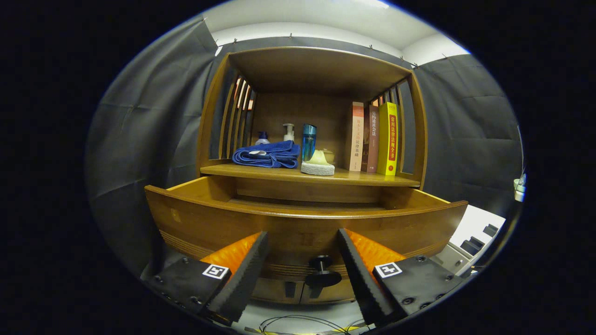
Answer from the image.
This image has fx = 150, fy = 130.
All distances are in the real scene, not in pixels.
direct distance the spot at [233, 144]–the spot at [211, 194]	9.9 inches
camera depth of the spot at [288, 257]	6.2 inches
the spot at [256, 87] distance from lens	22.3 inches
